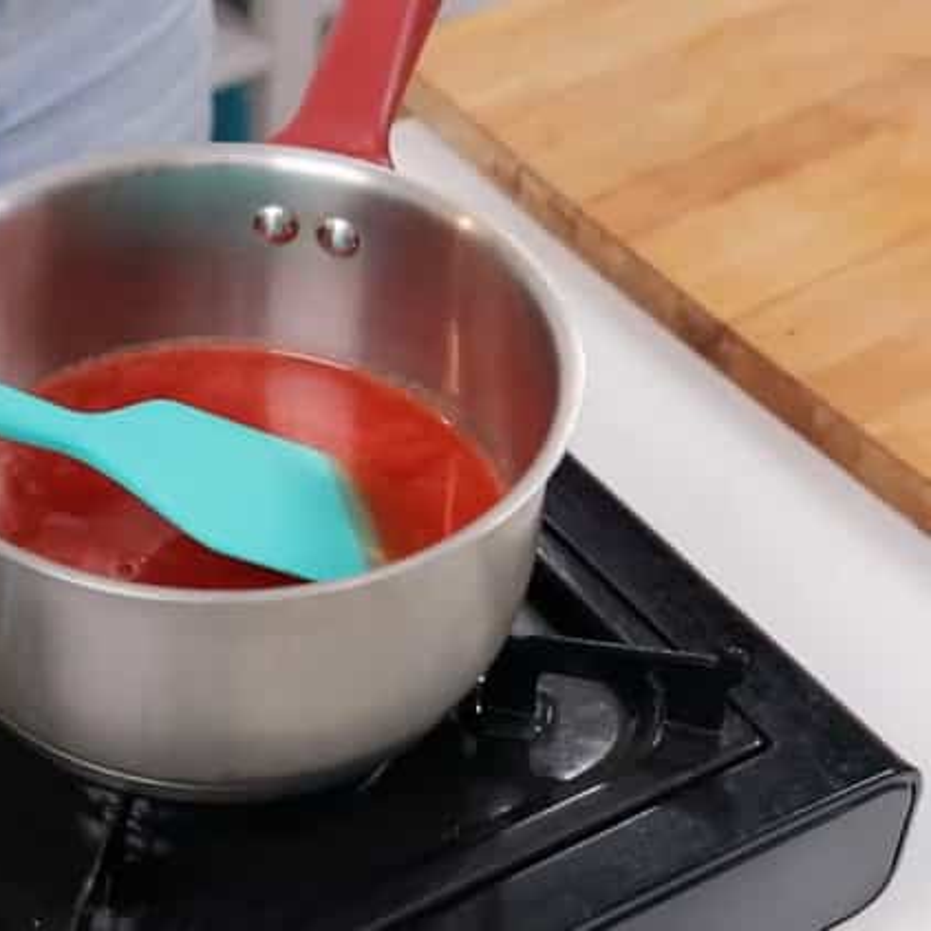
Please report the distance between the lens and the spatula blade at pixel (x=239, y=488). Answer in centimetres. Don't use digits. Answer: Ninety-one centimetres
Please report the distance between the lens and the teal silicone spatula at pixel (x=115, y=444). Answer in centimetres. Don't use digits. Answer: Ninety centimetres
